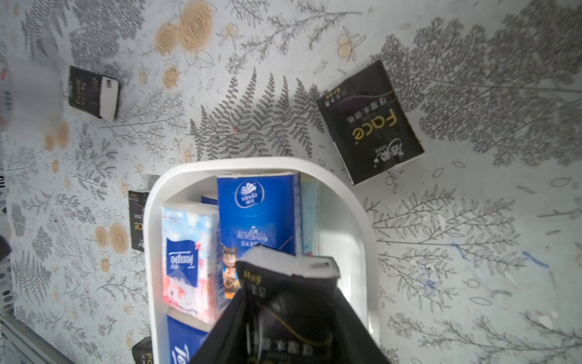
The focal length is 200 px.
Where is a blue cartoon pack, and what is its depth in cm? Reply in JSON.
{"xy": [259, 200], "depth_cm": 11.9}
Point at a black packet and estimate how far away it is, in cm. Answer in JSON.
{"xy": [370, 130], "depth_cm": 13.0}
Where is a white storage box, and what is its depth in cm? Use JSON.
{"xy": [346, 233], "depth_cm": 16.4}
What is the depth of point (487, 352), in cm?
13.6
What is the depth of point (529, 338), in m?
0.128
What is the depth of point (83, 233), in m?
0.305
